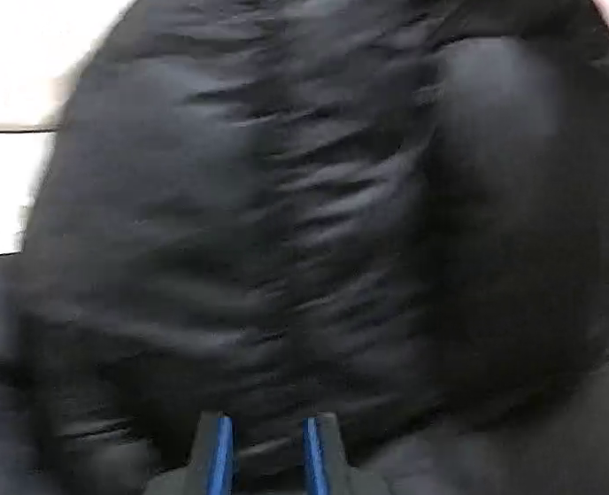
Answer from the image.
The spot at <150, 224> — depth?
16.2 cm
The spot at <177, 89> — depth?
16.4 cm
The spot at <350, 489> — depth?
9.1 cm
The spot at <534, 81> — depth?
18.2 cm
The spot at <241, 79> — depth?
16.5 cm
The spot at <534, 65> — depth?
18.2 cm
